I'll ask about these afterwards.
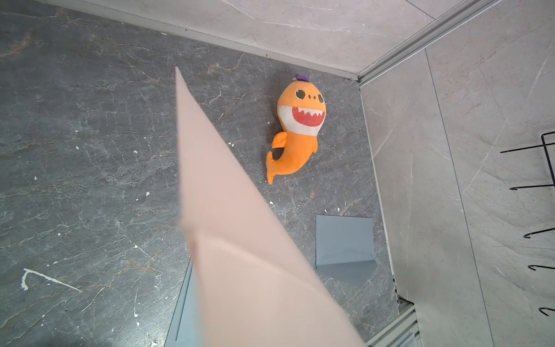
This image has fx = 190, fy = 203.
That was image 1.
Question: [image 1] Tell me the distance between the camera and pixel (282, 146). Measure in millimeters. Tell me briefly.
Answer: From the lens, pixel (282, 146) is about 447 mm away.

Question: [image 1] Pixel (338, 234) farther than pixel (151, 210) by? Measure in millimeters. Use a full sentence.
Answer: Seen from the camera, pixel (338, 234) lies further off than pixel (151, 210) by about 193 mm.

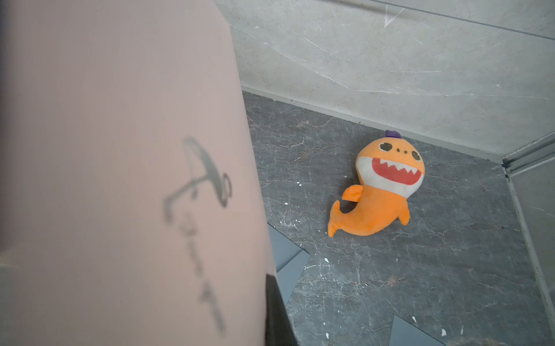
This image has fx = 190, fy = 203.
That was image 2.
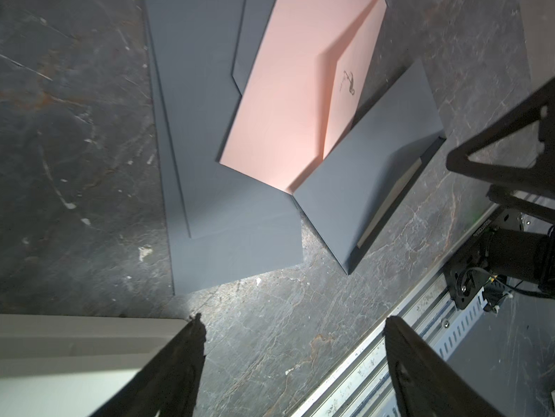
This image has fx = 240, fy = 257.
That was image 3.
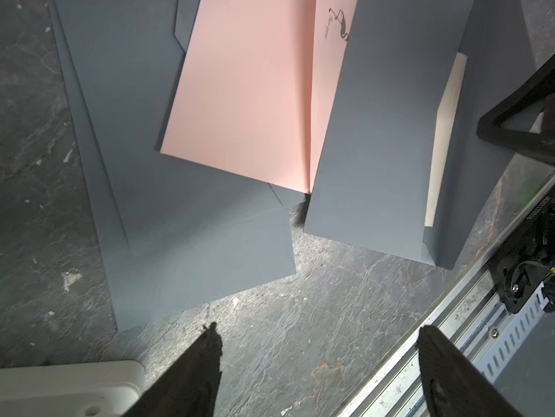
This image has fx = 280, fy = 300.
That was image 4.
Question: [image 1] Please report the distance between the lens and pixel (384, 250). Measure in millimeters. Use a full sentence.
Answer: From where the picture was taken, pixel (384, 250) is about 602 mm away.

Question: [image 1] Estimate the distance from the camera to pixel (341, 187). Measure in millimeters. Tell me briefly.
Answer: Measured from the camera, pixel (341, 187) is 552 mm away.

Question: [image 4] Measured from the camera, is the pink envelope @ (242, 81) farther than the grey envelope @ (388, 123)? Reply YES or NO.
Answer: NO

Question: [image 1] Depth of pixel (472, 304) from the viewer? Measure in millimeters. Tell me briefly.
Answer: The scene depth at pixel (472, 304) is 509 mm.

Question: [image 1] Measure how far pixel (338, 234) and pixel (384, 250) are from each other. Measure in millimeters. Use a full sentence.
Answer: The actual distance between pixel (338, 234) and pixel (384, 250) is close to 203 mm.

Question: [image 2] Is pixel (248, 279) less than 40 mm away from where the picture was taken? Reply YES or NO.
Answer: NO

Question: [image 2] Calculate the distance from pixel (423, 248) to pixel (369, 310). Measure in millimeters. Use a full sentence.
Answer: A string stretched from pixel (423, 248) to pixel (369, 310) would measure 164 mm.

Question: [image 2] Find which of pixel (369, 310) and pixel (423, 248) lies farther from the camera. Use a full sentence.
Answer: Of the two, pixel (369, 310) and pixel (423, 248), the farther is pixel (423, 248).

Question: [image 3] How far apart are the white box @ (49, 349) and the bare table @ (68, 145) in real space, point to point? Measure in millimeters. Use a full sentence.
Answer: A straight line from the white box @ (49, 349) to the bare table @ (68, 145) would be 109 mm long.

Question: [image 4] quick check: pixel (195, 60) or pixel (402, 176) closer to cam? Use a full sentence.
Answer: Of pixel (195, 60) and pixel (402, 176), the camera is closer to pixel (195, 60).

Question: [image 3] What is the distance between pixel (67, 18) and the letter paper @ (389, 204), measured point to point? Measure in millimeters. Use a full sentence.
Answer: Pixel (67, 18) and the letter paper @ (389, 204) sit about 303 mm from each other.

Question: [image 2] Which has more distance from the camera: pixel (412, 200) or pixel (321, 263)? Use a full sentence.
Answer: Of pixel (321, 263) and pixel (412, 200), the more distant from the viewpoint is pixel (412, 200).

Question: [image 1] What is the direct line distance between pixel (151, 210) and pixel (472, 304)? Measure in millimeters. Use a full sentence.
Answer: Pixel (472, 304) lies at a distance from pixel (151, 210) of about 794 mm.

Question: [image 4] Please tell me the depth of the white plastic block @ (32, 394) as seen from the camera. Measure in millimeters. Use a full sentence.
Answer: The z-distance from the camera to the white plastic block @ (32, 394) is 154 mm.

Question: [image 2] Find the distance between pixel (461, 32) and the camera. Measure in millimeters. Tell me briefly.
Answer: The camera sees pixel (461, 32) at a depth of 341 mm.

